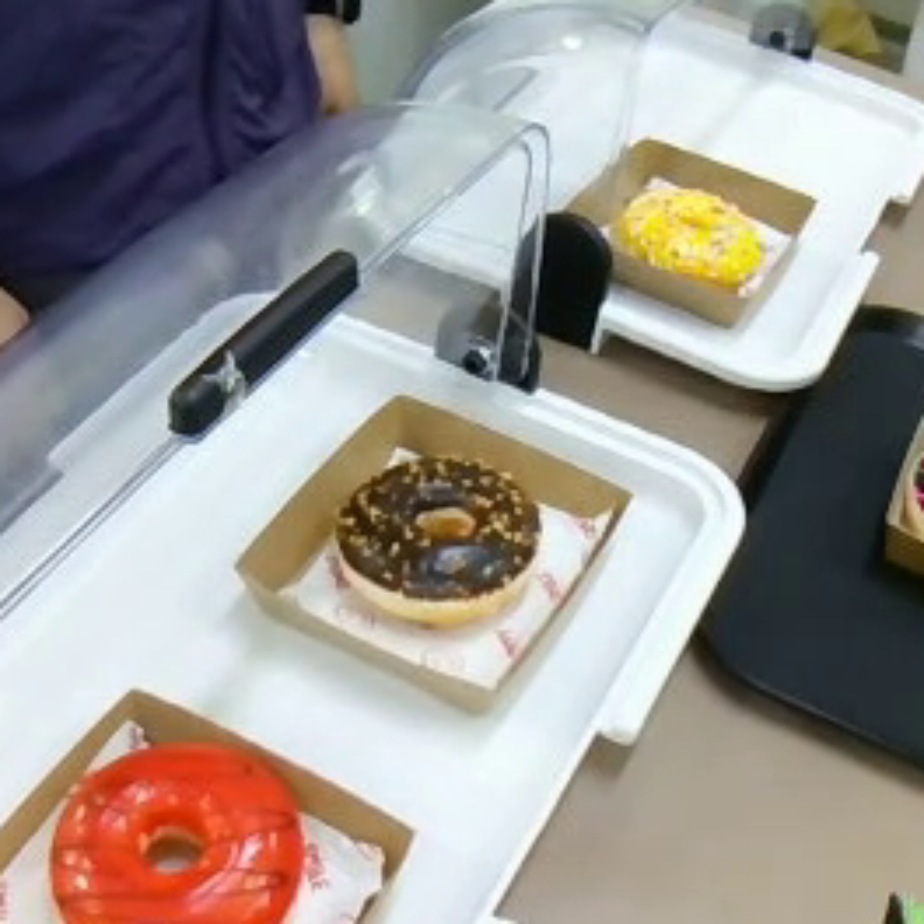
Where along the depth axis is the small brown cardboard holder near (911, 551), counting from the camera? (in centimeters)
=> 60.6 centimeters
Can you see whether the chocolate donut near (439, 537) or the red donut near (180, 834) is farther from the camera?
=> The chocolate donut
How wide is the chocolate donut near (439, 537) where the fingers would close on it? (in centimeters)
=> 9.0 centimeters
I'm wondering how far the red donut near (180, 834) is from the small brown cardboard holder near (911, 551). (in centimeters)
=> 37.7 centimeters
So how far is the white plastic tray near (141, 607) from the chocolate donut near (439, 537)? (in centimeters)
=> 13.7 centimeters
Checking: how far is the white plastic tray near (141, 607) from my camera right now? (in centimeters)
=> 55.2 centimeters
